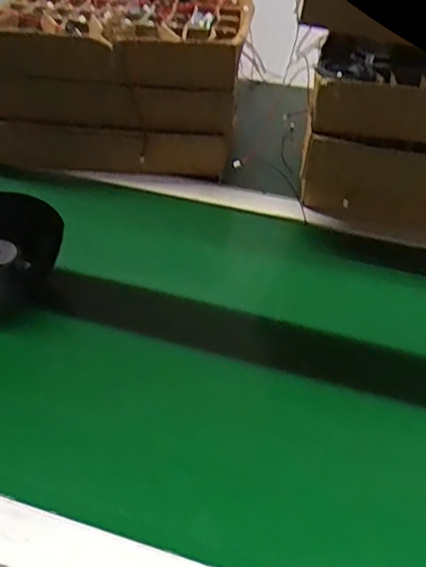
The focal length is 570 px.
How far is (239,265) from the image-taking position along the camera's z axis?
2.422 ft

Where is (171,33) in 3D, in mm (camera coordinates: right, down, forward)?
(-50, -296, 668)

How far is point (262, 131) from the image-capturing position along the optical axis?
792 millimetres

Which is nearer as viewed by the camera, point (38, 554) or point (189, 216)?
point (38, 554)

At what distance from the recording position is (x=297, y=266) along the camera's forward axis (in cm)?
77.3

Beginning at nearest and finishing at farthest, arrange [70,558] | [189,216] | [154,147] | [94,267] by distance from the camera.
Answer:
1. [70,558]
2. [94,267]
3. [189,216]
4. [154,147]

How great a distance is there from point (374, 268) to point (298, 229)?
128 mm

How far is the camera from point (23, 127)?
75.1 centimetres

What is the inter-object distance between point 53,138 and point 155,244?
0.242m

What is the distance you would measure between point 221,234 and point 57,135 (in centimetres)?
26.6

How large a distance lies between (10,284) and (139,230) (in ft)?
0.532

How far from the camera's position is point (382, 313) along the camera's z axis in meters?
0.811

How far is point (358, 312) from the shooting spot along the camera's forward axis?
0.806m

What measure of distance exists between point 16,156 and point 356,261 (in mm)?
489

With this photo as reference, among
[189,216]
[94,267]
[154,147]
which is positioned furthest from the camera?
[154,147]

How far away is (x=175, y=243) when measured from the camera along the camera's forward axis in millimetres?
672

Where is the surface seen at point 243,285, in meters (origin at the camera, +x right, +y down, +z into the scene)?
(0.040, 0.003, 0.751)

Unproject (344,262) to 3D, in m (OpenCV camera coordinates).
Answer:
(0.179, -0.029, 0.786)

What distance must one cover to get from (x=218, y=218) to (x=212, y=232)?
1.8cm

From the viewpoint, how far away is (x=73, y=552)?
360 mm

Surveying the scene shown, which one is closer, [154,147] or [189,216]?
[189,216]

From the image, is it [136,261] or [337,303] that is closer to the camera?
[136,261]

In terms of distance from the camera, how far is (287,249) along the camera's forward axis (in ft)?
2.501
